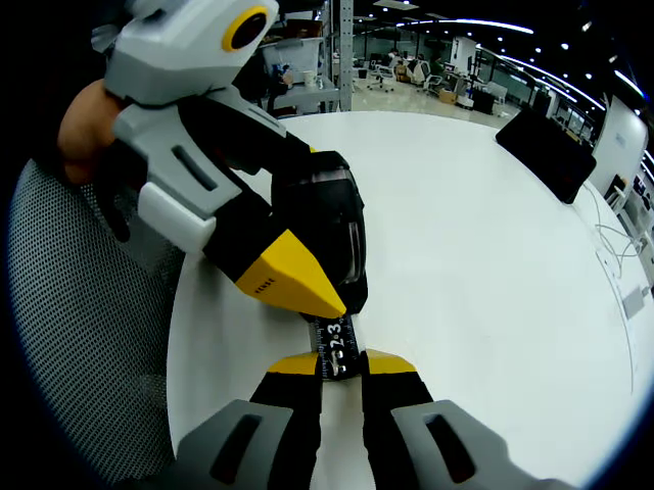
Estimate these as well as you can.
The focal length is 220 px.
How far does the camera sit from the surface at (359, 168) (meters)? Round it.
0.24 metres
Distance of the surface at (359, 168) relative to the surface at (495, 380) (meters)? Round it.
0.25 metres
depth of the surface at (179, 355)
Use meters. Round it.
0.12 metres
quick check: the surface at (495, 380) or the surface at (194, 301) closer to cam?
The surface at (495, 380)
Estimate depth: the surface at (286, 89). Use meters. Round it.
0.76 metres
